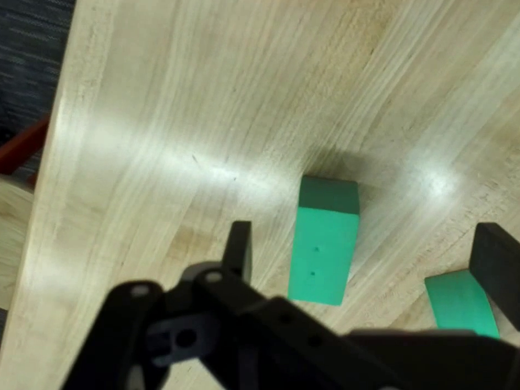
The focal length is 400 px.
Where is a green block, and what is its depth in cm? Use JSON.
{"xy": [329, 202], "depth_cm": 24.4}
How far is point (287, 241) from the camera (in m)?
0.297
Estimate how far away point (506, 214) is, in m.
0.270
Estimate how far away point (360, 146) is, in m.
0.254
